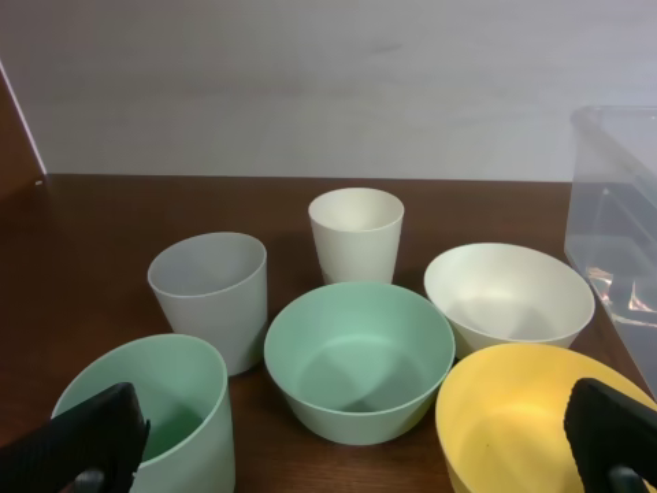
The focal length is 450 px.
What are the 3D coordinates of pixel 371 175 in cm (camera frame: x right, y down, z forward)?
(6.2, -9.9, 62.5)

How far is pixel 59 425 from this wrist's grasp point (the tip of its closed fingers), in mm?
54

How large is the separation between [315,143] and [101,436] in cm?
56.2

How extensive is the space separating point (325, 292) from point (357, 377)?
0.209 feet

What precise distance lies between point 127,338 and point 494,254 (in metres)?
0.308

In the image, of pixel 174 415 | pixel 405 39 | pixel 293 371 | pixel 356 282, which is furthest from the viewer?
pixel 405 39

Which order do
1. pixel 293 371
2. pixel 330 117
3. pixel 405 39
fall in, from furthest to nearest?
pixel 330 117 → pixel 405 39 → pixel 293 371

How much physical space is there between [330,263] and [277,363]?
10.0 centimetres

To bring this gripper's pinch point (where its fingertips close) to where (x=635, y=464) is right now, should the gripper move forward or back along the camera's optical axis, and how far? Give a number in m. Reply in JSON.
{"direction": "back", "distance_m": 0.025}

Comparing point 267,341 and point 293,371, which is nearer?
point 267,341

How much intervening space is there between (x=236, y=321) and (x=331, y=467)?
105 millimetres

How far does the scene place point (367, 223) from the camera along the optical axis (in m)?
0.383

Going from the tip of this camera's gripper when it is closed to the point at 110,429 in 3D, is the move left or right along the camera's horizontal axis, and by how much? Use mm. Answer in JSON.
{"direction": "left", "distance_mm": 47}

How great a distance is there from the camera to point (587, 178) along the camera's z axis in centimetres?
35.7

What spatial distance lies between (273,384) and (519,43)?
474 millimetres

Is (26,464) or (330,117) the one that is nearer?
(26,464)

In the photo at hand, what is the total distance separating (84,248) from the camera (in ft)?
1.652

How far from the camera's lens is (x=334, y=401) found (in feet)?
0.957

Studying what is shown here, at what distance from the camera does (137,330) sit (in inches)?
14.86

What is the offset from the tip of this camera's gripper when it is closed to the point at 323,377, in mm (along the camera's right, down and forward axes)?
(-9, 57, 215)

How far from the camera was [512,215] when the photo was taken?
0.507 meters

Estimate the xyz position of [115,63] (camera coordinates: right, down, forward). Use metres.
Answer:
(-0.282, -0.244, 0.610)

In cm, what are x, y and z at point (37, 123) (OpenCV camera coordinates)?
(-42.4, -17.9, 67.6)

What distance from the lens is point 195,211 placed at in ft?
1.852

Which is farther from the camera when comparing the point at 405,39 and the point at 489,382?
the point at 405,39

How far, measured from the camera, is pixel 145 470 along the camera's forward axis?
17.5 cm

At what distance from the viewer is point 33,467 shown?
0.220ft
